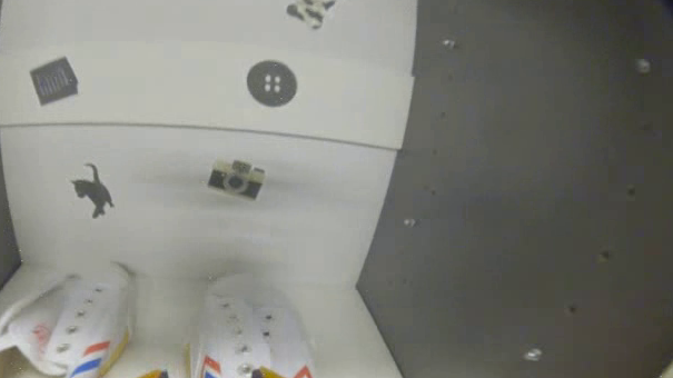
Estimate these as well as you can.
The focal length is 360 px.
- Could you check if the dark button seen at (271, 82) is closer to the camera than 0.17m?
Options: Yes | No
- No
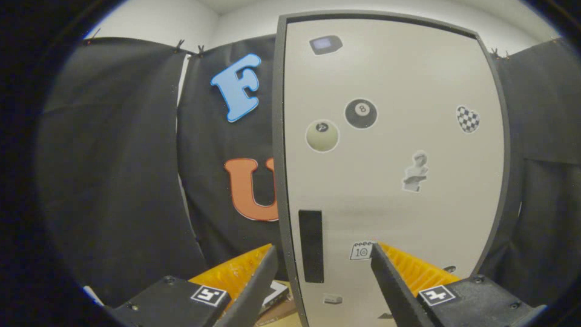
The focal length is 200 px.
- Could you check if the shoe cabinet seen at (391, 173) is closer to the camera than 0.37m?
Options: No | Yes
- Yes
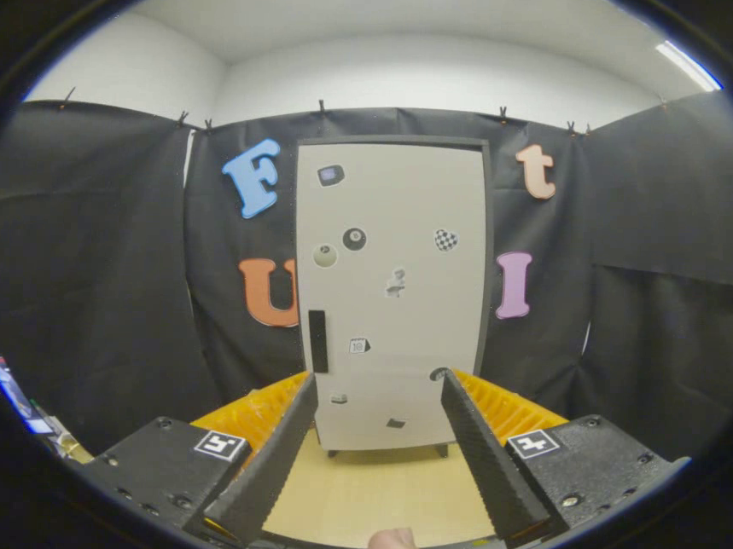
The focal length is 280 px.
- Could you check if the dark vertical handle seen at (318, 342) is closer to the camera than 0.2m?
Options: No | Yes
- No
